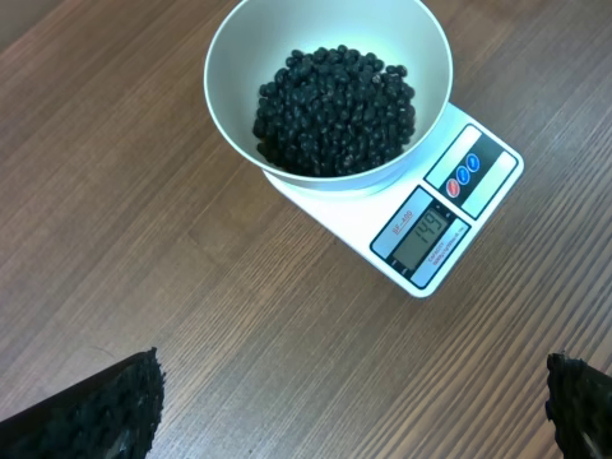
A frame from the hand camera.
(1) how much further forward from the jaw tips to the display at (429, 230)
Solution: 9.0 inches.
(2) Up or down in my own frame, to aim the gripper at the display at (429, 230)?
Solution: Down.
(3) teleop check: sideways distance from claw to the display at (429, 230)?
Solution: 2.1 inches to the right.
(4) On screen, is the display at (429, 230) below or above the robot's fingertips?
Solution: Above.
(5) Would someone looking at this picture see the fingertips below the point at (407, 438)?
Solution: No.
